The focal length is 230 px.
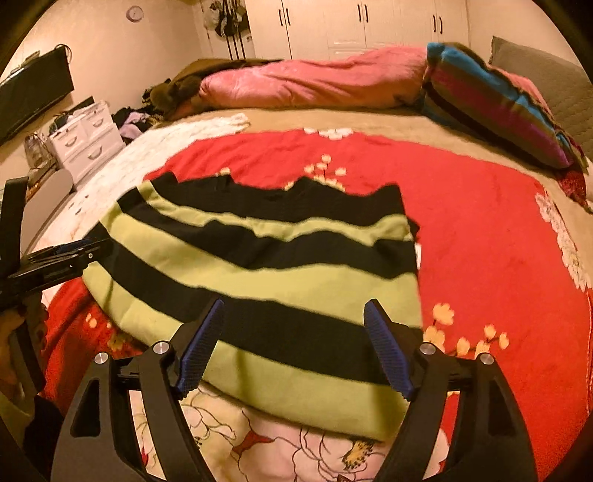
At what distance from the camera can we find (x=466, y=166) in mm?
319

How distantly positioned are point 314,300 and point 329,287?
1.5cm

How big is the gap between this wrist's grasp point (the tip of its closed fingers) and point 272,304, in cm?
3.9

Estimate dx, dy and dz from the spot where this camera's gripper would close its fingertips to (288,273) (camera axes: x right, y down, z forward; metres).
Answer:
(-0.006, -0.013, 0.056)

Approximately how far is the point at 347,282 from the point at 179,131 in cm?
82.9

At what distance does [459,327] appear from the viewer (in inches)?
6.16

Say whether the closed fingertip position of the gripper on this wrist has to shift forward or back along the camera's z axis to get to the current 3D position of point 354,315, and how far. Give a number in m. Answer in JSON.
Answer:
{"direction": "forward", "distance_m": 0.022}

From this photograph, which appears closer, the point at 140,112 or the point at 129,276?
the point at 129,276

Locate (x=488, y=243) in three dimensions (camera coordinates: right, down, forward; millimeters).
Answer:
(241, 0, 207)

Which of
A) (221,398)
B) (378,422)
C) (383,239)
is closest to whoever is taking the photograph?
(378,422)

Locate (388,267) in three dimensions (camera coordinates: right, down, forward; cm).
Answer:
(7.6, 1.9, 17.3)

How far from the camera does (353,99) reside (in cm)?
57.3

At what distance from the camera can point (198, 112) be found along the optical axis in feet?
2.840

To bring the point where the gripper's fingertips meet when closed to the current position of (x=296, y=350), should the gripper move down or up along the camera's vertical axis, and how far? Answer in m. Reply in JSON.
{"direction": "down", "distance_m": 0.033}

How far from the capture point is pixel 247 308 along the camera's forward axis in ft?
0.542

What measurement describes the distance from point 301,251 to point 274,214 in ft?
0.241

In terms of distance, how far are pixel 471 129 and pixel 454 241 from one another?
0.484 metres

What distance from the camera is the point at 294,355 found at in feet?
0.445

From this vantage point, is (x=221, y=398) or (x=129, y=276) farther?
(x=129, y=276)

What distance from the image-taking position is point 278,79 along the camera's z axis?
62.8 centimetres

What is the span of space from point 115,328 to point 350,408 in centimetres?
26.0

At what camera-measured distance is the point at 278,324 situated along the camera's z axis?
0.497 ft

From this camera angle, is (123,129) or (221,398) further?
(123,129)

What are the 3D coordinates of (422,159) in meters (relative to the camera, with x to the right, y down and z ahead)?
(0.225, -0.148, 0.335)

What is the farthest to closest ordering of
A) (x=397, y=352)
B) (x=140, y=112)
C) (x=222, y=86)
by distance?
(x=140, y=112) → (x=222, y=86) → (x=397, y=352)

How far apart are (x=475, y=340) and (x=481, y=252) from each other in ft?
0.368

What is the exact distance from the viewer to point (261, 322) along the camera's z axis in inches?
6.06
